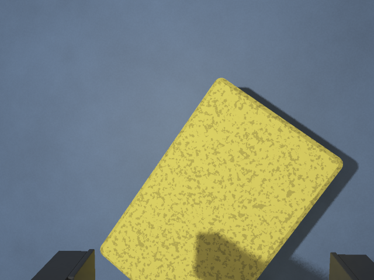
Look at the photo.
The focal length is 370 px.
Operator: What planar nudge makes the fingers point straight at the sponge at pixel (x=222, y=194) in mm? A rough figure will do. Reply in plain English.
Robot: The move is 5 millimetres right and 9 millimetres up.
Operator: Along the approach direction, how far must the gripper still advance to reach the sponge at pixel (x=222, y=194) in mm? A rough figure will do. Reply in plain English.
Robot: The sponge at pixel (x=222, y=194) is 62 millimetres ahead.
